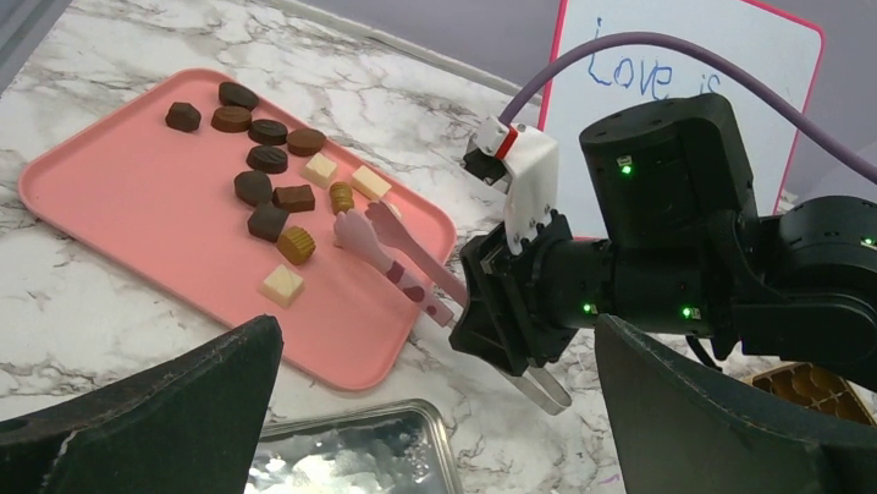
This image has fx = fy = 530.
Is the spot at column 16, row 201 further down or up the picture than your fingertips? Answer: The spot at column 16, row 201 is further up in the picture.
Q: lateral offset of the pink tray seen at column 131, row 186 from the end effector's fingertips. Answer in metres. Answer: Around 0.255 m to the left.
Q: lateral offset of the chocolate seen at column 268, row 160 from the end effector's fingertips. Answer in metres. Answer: Around 0.165 m to the left.
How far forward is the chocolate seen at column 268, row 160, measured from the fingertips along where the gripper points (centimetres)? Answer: 29.4 cm.
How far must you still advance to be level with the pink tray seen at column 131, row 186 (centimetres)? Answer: Something like 23.5 cm.
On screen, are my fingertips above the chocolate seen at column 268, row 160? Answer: No.
